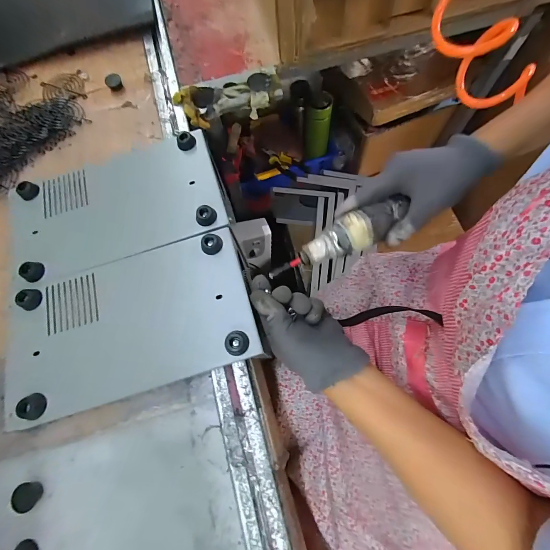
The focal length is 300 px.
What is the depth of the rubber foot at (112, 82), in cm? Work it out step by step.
Endpoints: (104, 82), (122, 82)
Physical span ~ 2.8 cm
Span in the image = 122 - 104 = 18 px
Depth = focal length * physical span / span in the image = 300 * 2.8 / 18 = 46.7 cm
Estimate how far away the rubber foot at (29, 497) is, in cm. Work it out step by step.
Endpoints: (11, 497), (41, 497)
Physical span ~ 3.0 cm
Span in the image = 41 - 11 = 30 px
Depth = focal length * physical span / span in the image = 300 * 3.0 / 30 = 30.0 cm
